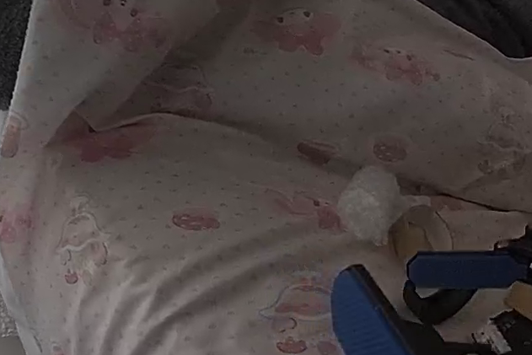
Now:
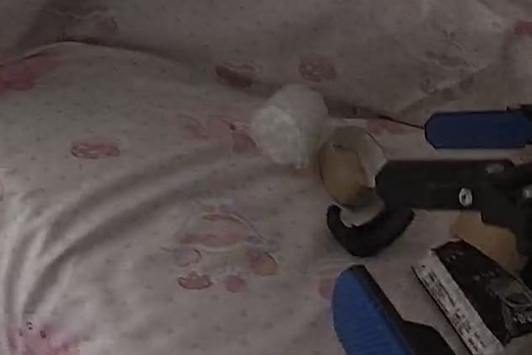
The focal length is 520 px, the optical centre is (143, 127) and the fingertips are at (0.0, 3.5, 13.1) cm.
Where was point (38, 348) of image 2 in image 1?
out of view
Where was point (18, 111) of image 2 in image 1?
[118, 179]
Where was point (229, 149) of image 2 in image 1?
[316, 225]
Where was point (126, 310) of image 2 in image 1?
out of view
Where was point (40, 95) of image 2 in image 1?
[138, 164]
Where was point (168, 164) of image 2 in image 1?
[262, 238]
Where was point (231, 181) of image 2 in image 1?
[319, 255]
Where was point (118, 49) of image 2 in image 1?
[209, 122]
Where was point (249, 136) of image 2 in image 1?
[336, 213]
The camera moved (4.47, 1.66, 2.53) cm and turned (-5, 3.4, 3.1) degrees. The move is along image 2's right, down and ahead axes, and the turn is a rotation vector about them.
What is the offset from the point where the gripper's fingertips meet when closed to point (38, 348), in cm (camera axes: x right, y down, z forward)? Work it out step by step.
In image 1: out of view, so can't triangulate
Depth ≈ 26.1 cm
Right of the camera ≈ -5.8 cm
Down from the camera ≈ 12.1 cm
Offset = (right, down, depth) − fingertips = (-5.8, 12.1, 26.1) − (0.0, 3.5, 13.1) = (-5.8, 8.6, 13.0) cm
Would closing now pinch that exact spot? no
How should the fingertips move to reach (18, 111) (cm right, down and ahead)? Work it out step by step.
In image 1: (118, 179)
Lens distortion: small
Corrected for the turn = (118, 179) rotated by (5, -3.4, -3.1) degrees = (89, 136)
Parallax in x = 89 − 18 = 71 px
Pixels from centre = 89 − 143 = -54 px
Depth = (focal length × move right − pixels from centre × move ahead) ÷ parallax = (520 × 4.47 − (-54) × 2.53) ÷ 71 = (2324.4 − (-136.62)) ÷ 71 = 2461.02 ÷ 71 = 34.7 cm
Right of the camera ≈ -8.5 cm
Down from the camera ≈ -1.1 cm
Offset = (right, down, depth) − fingertips = (-8.5, -1.1, 34.7) − (0.0, 3.5, 13.1) = (-8.5, -4.6, 21.6) cm
Would closing now pinch that exact spot? no
